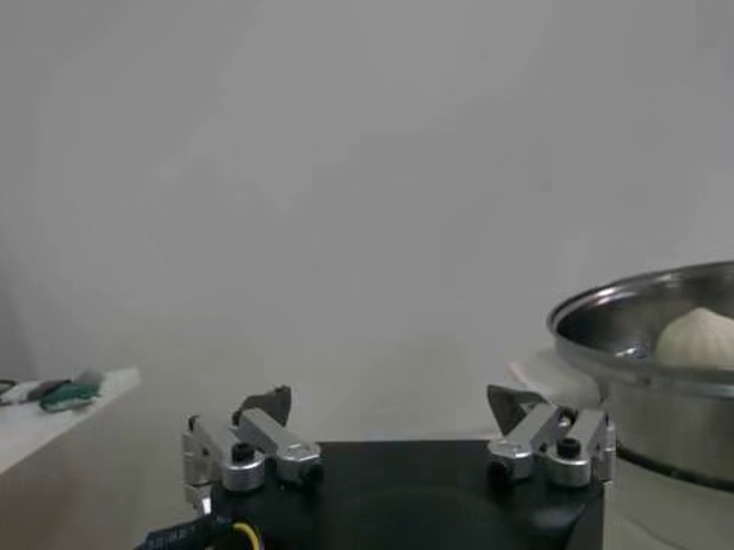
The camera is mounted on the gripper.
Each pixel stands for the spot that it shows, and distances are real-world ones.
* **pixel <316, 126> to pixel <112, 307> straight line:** 15 inches
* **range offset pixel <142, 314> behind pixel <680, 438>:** 16 inches
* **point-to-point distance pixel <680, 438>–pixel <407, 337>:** 17 inches
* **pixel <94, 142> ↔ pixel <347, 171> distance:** 14 inches
